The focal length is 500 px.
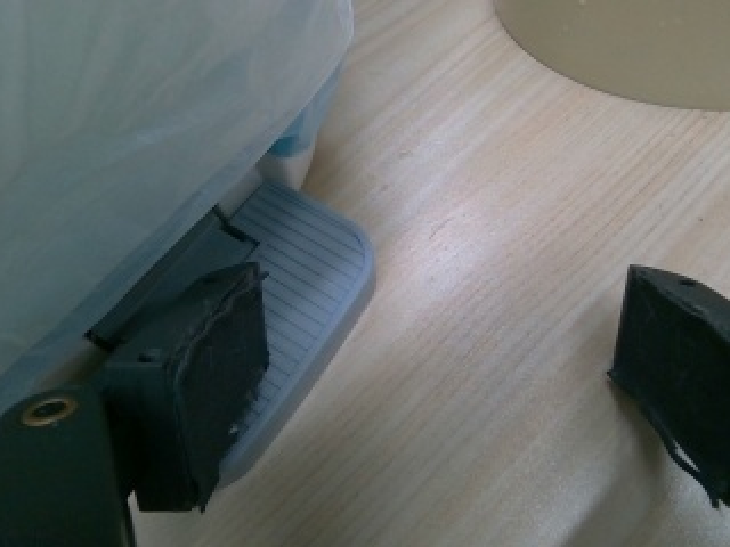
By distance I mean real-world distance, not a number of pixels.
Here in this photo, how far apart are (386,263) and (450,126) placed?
0.172 ft

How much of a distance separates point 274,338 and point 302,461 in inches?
1.12

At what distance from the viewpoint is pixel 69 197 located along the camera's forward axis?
7.4 centimetres

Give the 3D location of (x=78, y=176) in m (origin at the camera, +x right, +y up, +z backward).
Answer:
(-0.041, 0.014, -0.074)

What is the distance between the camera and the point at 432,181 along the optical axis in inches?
5.64

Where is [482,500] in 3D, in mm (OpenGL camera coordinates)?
(24, -46, -99)

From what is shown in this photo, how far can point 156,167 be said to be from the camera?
0.271 ft

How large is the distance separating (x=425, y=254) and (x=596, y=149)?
0.061 meters

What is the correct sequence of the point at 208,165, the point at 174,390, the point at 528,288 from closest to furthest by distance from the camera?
the point at 174,390
the point at 208,165
the point at 528,288

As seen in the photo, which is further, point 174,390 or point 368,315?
point 368,315

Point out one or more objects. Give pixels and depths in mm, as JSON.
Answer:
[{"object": "grey ribbed pedal", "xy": [299, 267], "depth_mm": 126}]

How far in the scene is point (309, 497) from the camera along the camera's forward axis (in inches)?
4.23

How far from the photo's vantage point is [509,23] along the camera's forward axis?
17.2cm

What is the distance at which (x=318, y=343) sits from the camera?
0.116 meters

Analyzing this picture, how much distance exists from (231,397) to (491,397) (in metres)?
0.058

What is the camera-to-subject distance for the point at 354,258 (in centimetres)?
12.5

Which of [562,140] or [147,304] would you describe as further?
[562,140]

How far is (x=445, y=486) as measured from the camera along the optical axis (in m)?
0.102
